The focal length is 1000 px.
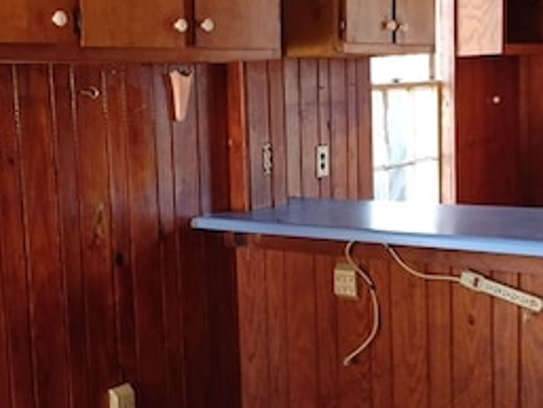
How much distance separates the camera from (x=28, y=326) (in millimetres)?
2734

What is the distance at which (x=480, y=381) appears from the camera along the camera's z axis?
293 centimetres

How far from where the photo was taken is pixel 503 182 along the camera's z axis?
505 cm

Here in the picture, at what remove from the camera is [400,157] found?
4.45 meters

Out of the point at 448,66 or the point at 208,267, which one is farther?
the point at 448,66

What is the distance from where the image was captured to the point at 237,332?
3480mm

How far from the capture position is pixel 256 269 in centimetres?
340

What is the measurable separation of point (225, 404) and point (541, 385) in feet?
3.71

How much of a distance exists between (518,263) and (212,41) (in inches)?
41.5

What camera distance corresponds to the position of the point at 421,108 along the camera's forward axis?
457 cm

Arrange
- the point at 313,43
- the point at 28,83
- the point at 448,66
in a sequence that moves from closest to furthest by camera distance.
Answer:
the point at 28,83 → the point at 313,43 → the point at 448,66

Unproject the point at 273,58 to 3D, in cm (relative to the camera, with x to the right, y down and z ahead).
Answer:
(0, -44, 308)

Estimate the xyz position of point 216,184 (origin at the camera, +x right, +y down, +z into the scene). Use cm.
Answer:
(-19, -6, 337)

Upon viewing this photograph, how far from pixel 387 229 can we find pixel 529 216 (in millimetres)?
475

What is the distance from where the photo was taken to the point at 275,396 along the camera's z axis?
11.2 ft

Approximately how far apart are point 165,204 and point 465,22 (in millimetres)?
1974

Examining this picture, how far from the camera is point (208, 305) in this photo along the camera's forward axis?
11.0ft

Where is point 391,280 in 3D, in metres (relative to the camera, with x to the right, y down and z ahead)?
(0.37, 0.23, 3.07)

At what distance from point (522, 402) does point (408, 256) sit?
1.72 ft

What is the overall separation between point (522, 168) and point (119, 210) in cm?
281

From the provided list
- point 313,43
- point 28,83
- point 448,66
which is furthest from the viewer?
point 448,66

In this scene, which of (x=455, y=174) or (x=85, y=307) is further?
(x=455, y=174)

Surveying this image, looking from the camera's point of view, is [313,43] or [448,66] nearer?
[313,43]
